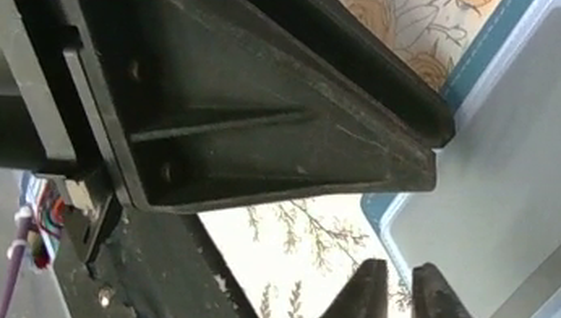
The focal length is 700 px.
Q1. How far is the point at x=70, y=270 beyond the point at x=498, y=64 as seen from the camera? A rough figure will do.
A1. Estimated 244 millimetres.

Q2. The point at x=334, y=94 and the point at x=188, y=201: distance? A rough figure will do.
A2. 52 millimetres

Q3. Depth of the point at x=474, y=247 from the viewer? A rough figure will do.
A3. Roughly 197 millimetres from the viewpoint.

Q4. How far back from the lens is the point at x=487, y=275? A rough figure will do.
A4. Close to 192 millimetres.

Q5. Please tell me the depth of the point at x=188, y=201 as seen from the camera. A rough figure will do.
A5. I'd say 197 millimetres.

